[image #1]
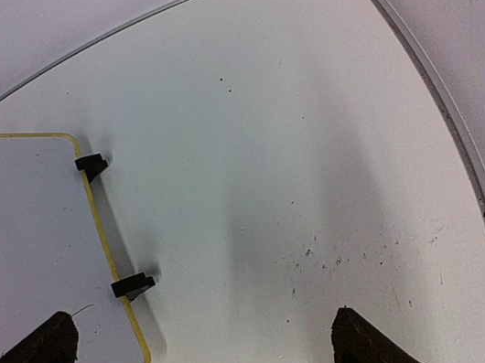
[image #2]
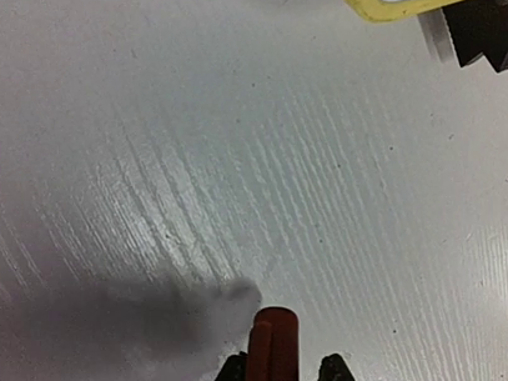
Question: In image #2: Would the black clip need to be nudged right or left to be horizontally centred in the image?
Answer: Left

